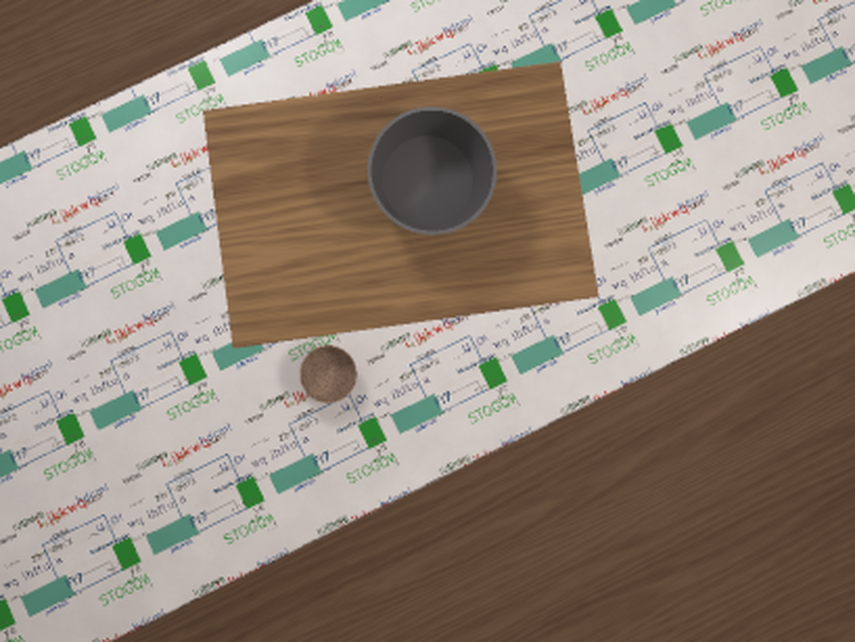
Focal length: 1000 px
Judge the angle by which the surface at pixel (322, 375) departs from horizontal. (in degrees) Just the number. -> 1
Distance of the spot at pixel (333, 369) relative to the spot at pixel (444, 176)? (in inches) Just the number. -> 10.5
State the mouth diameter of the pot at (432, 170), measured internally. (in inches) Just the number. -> 5.4
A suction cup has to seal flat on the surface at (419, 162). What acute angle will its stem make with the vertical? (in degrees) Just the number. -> 0
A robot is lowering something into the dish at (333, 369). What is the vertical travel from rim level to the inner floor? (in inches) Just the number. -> 1.0
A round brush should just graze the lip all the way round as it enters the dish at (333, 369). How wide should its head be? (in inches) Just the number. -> 2.5
